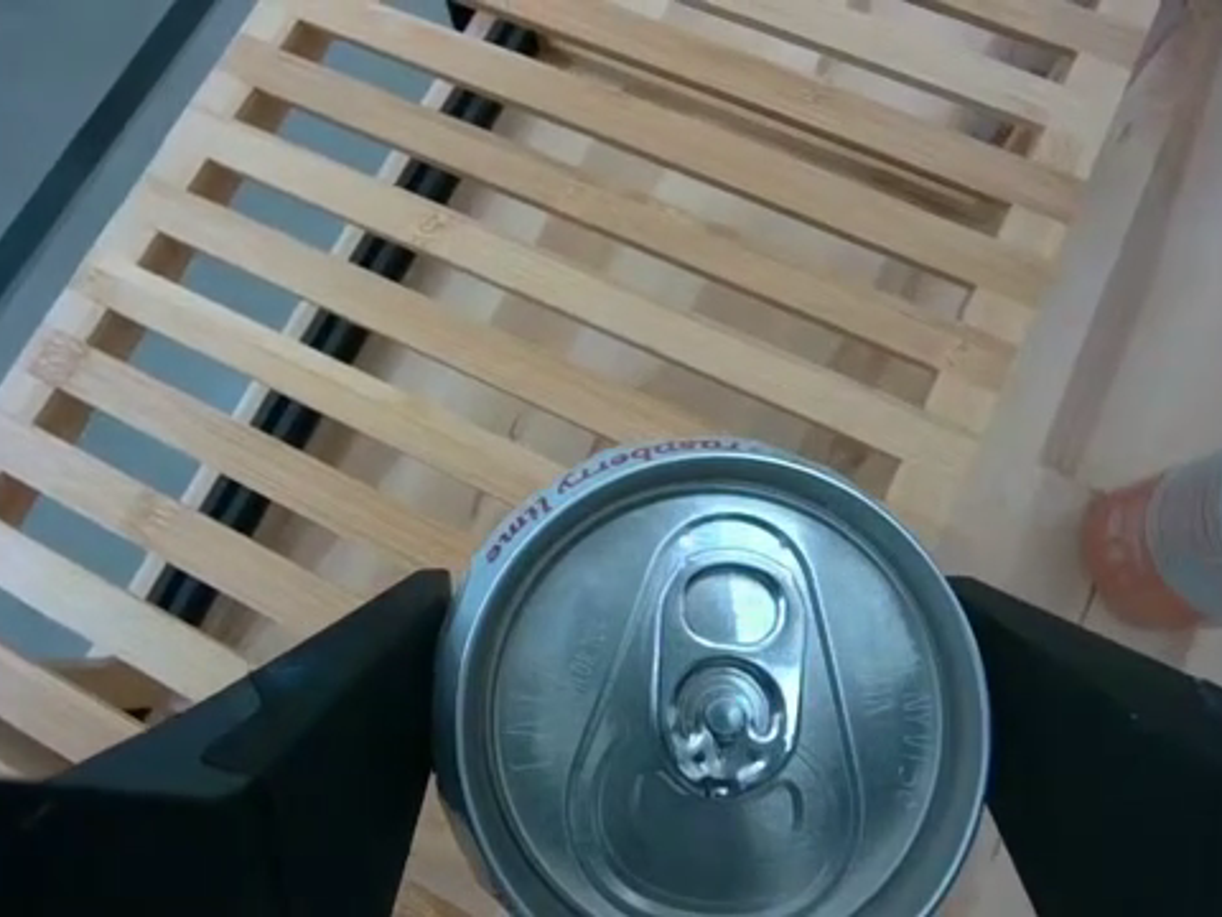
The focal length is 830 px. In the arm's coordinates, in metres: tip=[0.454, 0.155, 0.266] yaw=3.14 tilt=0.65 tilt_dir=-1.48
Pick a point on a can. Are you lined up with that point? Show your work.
Can: at (711, 711)
Going straight down, the gripper lands at: (697, 610)
Offset right in the image ≈ 0.001 m
Offset up in the image ≈ -0.013 m
Image right, in the arm's axes = (cos(yaw), sin(yaw)) = (cos(3.14), sin(3.14)) = (-1.000, 0.002)
Image up, in the arm's axes = (-sin(yaw), cos(yaw)) = (-0.002, -1.000)
Move = offset right · image right + offset up · image up = 0.001 · (-1.000, 0.002) + (-0.013) · (-0.002, -1.000) = (-0.001, 0.013) m
Target = tip + move = (0.454, 0.155) + (-0.001, 0.013) = (0.453, 0.168) m
Length of the move = √((-0.001)² + 0.013²) = 0.013 m
Lined up (within 0.02 m)? 0.013 < 0.02, so yes
